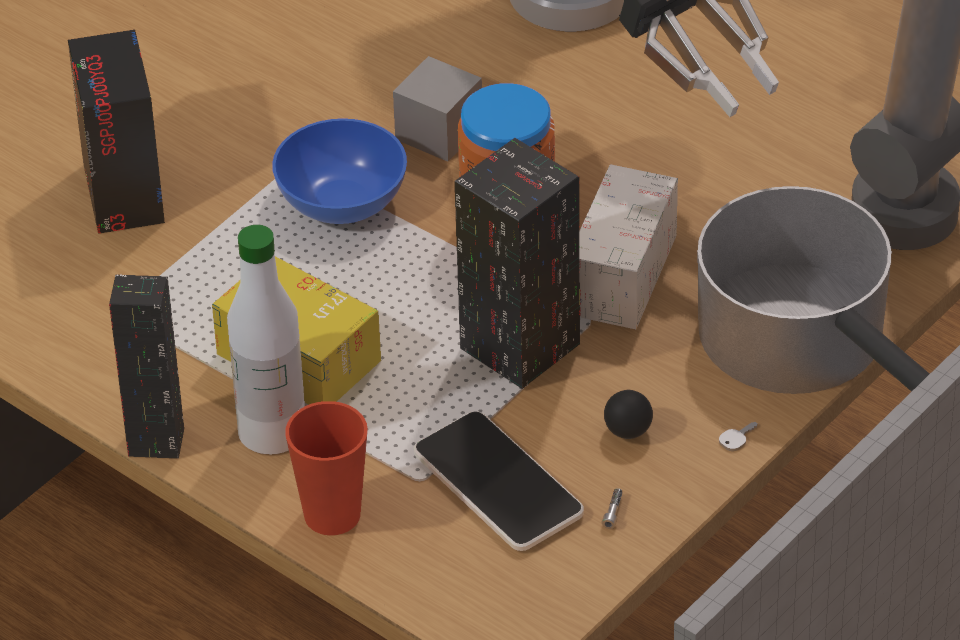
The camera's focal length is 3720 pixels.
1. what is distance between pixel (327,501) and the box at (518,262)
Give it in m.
0.26 meters
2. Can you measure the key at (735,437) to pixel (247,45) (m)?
0.71 meters
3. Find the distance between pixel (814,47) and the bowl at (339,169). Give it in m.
0.49 meters
